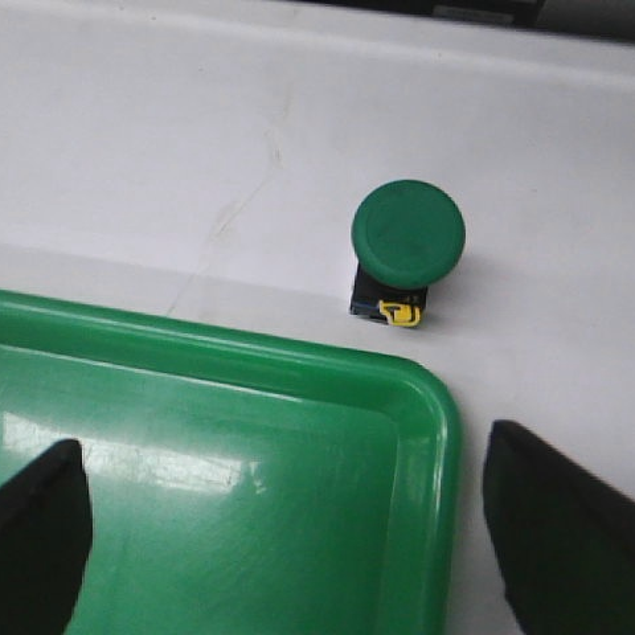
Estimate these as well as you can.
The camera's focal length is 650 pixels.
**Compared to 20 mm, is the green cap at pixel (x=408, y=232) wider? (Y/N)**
Y

